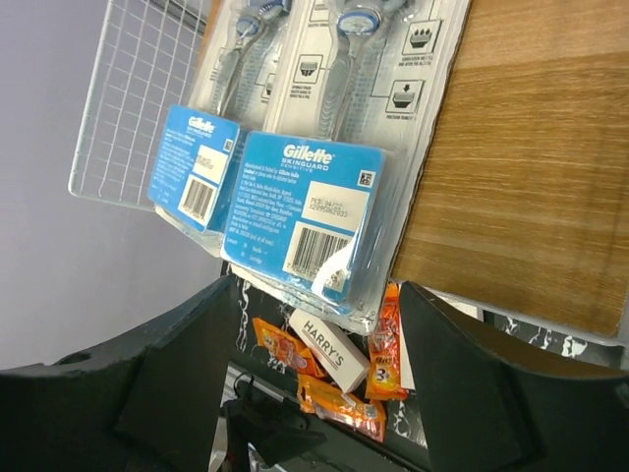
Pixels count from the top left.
Operator: Tell me how far it is between the spot at pixel (53, 164) and the spot at pixel (585, 132). I need it in cm.
Robot: 79.3
Operator: Compute the depth of the spot at pixel (253, 382) in camera coordinates. I need it in cm.
Robot: 80.0
Operator: Say which is more distant from the camera: the spot at pixel (53, 164) or the spot at pixel (132, 259).
Robot: spot at pixel (132, 259)
Operator: Please tell me the depth of the spot at pixel (389, 327) as seen from the camera. I need it in cm.
Robot: 59.3
Operator: How far back from the lens is the spot at pixel (585, 132) in cm?
Robot: 13.3
Operator: For this image, determine the depth of the spot at pixel (115, 159). I need it in cm.
Robot: 74.8
Operator: camera to the spot at pixel (314, 199) distance pls
I need it in cm.
Robot: 17.8
